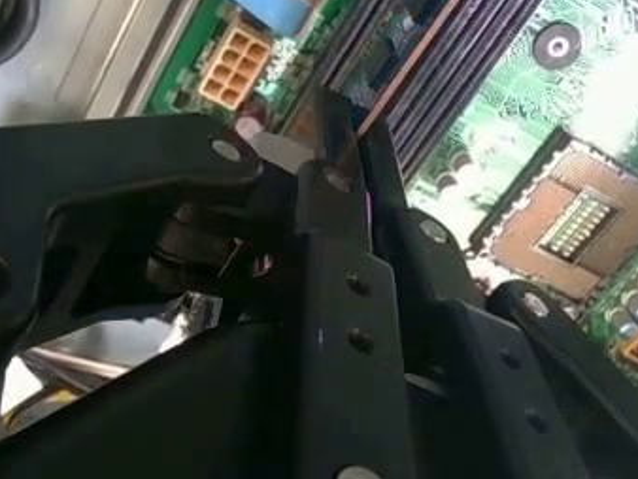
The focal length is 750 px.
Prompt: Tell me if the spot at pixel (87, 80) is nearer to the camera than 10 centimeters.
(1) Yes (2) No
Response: (2)

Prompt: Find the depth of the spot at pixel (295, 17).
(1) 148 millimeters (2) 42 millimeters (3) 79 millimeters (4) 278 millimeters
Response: (1)

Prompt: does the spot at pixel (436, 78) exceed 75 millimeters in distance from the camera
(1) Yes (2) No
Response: (1)

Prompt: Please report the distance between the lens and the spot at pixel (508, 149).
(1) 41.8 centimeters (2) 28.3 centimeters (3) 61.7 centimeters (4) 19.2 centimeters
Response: (4)

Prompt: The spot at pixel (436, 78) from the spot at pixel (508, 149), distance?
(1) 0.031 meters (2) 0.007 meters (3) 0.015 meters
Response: (1)

